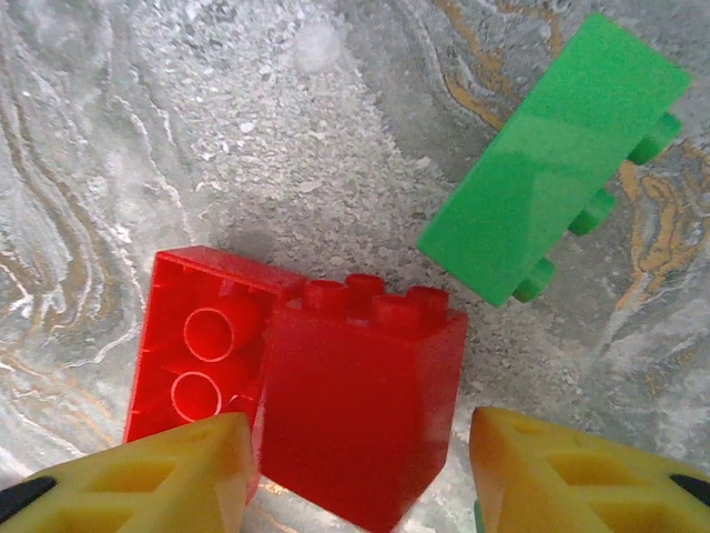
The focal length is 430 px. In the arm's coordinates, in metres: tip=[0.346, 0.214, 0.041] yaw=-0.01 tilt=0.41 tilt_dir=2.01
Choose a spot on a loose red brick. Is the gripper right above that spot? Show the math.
Loose red brick: pixel (361, 411)
Going straight down, the gripper lands at: (361, 431)
Offset right in the image ~ 0.001 m
Offset up in the image ~ 0.009 m
Image right, in the arm's axes = (cos(yaw), sin(yaw)) = (cos(-0.01), sin(-0.01)) = (1.000, -0.010)
Image up, in the arm's axes = (-sin(yaw), cos(yaw)) = (0.010, 1.000)
Move = offset right * image right + offset up * image up = 0.001 * (1.000, -0.010) + 0.009 * (0.010, 1.000) = (0.001, 0.009) m
New position = tip + move = (0.346, 0.214) + (0.001, 0.009) = (0.347, 0.223) m
Length of the move = sqrt(0.001**2 + 0.009**2) = 0.009 m
Lined up (within 0.02 m)? 0.009 < 0.02, so yes
